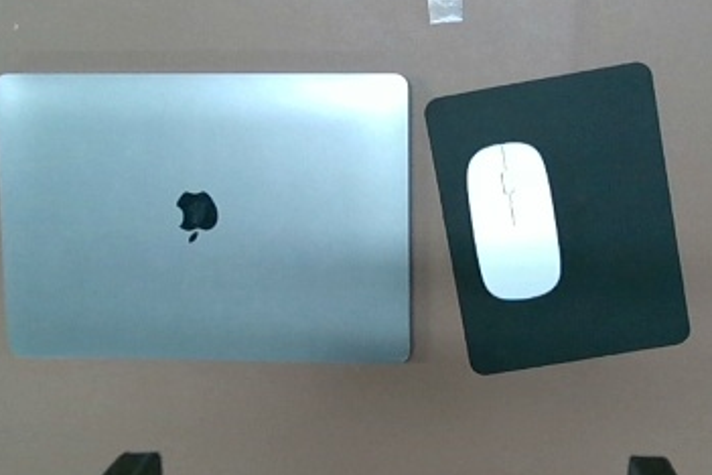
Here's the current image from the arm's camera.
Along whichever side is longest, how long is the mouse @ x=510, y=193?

11.5 cm

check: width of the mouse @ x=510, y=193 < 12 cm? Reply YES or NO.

YES

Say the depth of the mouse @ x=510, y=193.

56.4 cm

